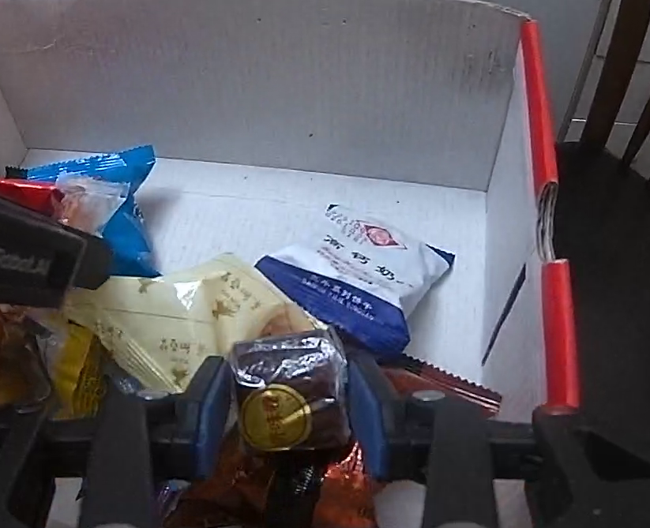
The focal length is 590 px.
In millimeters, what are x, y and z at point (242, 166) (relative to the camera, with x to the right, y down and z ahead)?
(-44, -53, 312)

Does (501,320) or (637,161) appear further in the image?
(637,161)

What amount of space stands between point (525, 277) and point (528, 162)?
0.04 m

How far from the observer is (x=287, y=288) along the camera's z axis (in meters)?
0.22

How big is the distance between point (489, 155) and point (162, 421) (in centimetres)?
22.4

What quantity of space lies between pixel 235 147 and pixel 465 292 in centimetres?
13.9

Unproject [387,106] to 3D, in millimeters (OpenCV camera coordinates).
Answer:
(29, -73, 266)

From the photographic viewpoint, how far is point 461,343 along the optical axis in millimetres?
253

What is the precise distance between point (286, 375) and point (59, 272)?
0.187 feet

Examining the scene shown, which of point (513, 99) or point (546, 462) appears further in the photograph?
point (513, 99)

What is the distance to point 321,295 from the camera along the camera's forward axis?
0.729 feet

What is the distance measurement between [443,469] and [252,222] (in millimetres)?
227

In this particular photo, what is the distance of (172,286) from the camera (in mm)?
200

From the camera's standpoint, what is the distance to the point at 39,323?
20.9 centimetres

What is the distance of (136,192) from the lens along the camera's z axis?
0.994ft

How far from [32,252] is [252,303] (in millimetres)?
104

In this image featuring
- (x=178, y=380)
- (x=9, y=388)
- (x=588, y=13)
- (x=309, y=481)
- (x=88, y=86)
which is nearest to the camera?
(x=309, y=481)

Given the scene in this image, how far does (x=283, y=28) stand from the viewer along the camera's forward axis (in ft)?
0.79

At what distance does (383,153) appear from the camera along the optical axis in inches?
11.40

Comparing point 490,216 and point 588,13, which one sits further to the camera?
point 588,13

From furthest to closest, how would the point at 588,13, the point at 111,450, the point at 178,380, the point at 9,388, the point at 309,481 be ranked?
the point at 588,13
the point at 9,388
the point at 178,380
the point at 309,481
the point at 111,450

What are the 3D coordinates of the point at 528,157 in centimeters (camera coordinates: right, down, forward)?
(6.8, -3.5, 18.5)

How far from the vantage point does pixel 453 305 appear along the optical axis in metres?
0.26
